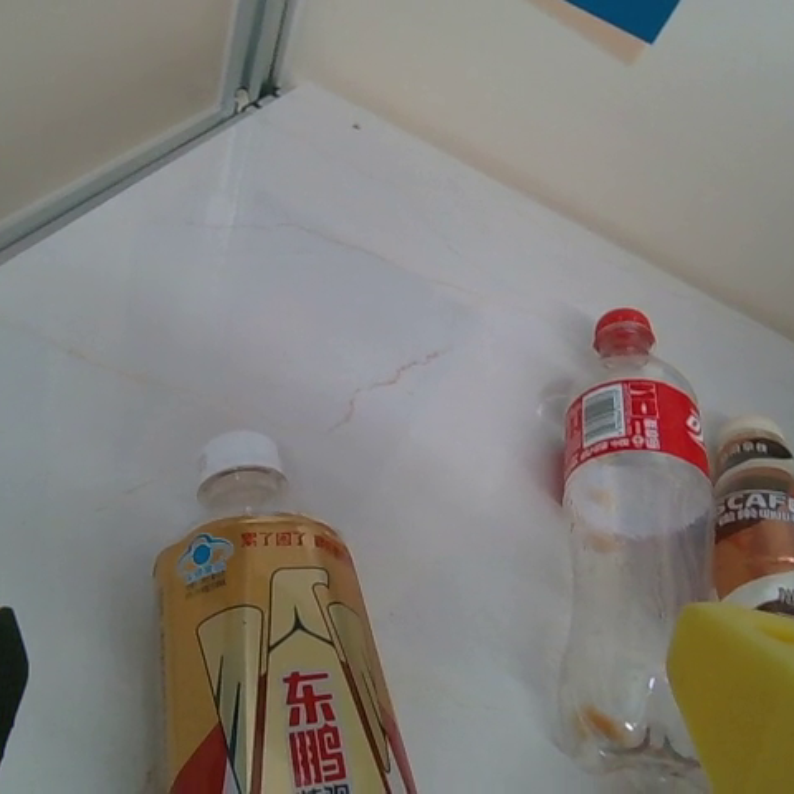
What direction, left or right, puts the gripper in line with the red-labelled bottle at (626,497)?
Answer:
Right.
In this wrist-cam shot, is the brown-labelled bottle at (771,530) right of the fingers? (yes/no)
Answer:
Yes.
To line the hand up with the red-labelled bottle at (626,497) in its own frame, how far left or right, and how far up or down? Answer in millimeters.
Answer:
Right 117 millimeters / down 80 millimeters.
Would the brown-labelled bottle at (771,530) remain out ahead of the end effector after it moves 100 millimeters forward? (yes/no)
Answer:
Yes.
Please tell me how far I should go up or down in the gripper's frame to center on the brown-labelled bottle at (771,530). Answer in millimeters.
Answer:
Down 99 millimeters.
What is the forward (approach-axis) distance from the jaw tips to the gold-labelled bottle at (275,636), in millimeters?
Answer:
59 millimeters.
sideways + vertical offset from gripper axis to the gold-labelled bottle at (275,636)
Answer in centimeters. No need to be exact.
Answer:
Left 2 centimeters / down 6 centimeters.
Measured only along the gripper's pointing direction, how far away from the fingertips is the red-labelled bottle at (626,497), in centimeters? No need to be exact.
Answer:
15 centimeters.
